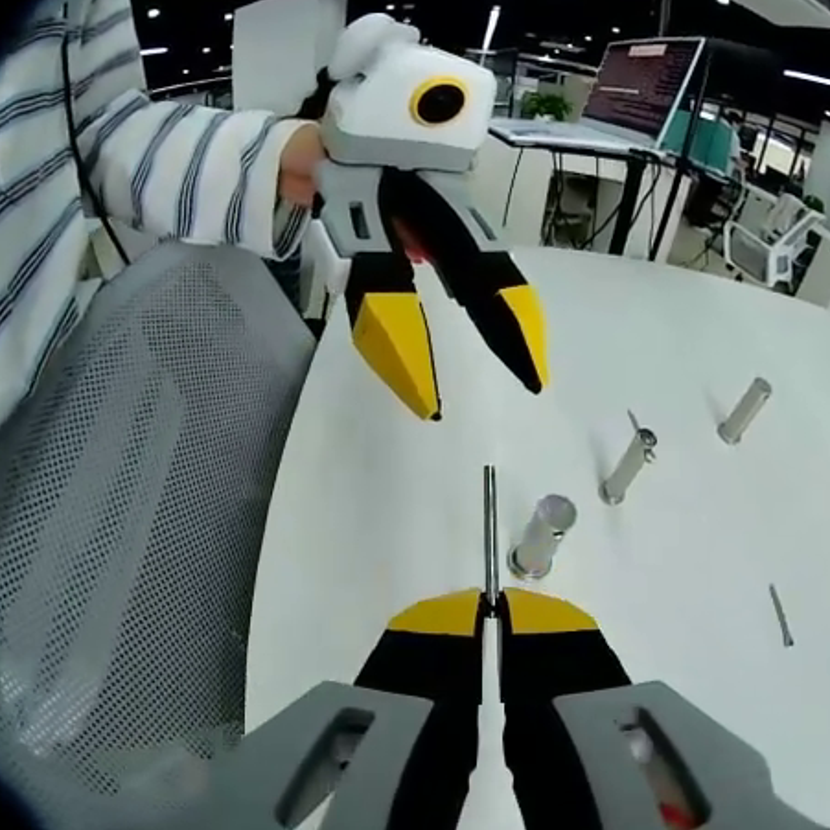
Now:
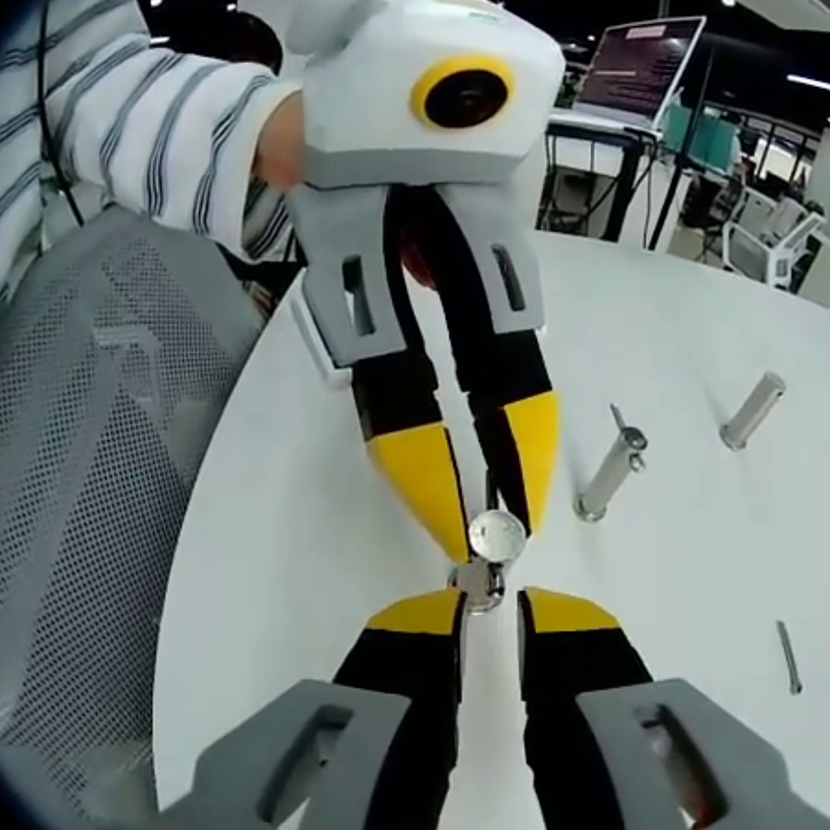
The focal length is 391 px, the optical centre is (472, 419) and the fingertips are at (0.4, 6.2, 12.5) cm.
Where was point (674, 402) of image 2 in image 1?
[678, 402]
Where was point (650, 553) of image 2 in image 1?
[662, 531]
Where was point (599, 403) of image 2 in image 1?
[617, 407]
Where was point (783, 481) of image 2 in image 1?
[774, 470]
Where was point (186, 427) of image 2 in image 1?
[257, 439]
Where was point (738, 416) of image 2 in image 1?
[734, 415]
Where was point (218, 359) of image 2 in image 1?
[279, 374]
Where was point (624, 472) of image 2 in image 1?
[640, 463]
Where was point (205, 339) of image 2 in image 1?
[266, 354]
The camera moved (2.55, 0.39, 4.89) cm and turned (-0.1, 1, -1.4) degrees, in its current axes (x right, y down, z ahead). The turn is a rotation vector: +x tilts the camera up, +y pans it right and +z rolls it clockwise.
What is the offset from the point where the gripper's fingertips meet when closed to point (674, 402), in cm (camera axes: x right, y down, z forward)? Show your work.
Match in image 1: (678, 402)
Lens distortion: too large to triangulate
Estimated depth ≈ 27.9 cm
Right of the camera ≈ 15.9 cm
Down from the camera ≈ -1.4 cm
Offset = (right, down, depth) - fingertips = (15.9, -1.4, 27.9) - (0.4, 6.2, 12.5) = (15.5, -7.6, 15.4) cm
Between the fingers? no
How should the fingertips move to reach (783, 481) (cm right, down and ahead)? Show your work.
Match in image 1: (774, 470)
Lens distortion: too large to triangulate
Estimated depth ≈ 23.4 cm
Right of the camera ≈ 24.6 cm
Down from the camera ≈ 4.9 cm
Offset = (right, down, depth) - fingertips = (24.6, 4.9, 23.4) - (0.4, 6.2, 12.5) = (24.2, -1.3, 10.9) cm
Between the fingers? no
